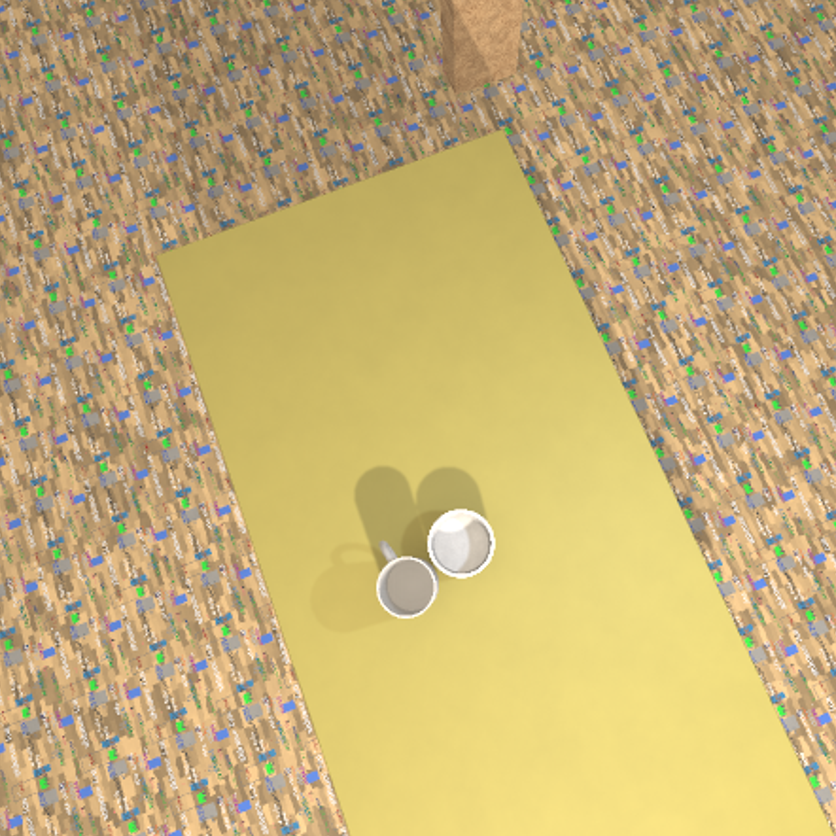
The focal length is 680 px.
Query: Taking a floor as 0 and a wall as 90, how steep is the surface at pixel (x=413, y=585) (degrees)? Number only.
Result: 0
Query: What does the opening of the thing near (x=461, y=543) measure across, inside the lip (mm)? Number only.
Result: 91
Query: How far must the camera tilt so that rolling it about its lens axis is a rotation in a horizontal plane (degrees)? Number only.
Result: 13
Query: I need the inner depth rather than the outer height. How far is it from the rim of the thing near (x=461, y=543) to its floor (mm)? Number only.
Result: 54
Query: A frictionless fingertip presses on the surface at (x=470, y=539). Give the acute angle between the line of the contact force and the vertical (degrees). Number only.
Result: 0
